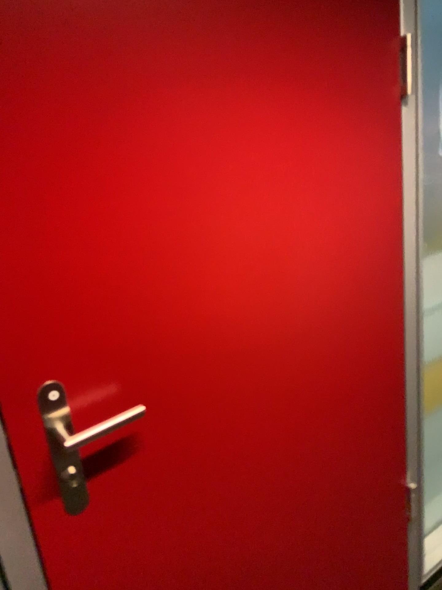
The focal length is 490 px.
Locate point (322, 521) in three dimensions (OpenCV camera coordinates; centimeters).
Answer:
(25, 56, 117)

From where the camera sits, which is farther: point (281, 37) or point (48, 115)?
point (281, 37)

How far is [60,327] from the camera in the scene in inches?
28.6

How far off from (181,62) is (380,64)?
491mm

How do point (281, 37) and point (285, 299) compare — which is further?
point (285, 299)

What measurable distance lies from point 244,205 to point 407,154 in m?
0.49

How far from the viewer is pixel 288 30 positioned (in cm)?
88

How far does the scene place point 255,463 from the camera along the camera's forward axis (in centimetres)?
101

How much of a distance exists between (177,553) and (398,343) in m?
0.72

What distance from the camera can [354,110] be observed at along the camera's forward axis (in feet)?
3.31

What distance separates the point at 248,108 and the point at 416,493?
46.3 inches

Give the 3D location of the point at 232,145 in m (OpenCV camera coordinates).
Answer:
(0.02, -0.25, 0.85)

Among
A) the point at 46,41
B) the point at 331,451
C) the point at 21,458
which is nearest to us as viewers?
the point at 46,41

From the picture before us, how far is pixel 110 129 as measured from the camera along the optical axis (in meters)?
0.72

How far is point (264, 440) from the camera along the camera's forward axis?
39.9 inches

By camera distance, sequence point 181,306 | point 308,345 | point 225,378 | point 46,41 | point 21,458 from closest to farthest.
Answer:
point 46,41 < point 21,458 < point 181,306 < point 225,378 < point 308,345

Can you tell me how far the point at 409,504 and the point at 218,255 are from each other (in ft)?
3.33

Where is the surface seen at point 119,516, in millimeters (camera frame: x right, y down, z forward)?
(-173, 393, 839)

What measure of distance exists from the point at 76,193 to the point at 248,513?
2.43 feet

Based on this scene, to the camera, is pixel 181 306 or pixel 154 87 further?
pixel 181 306

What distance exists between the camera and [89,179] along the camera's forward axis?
72 centimetres

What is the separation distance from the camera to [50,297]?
2.33 feet

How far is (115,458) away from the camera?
814mm
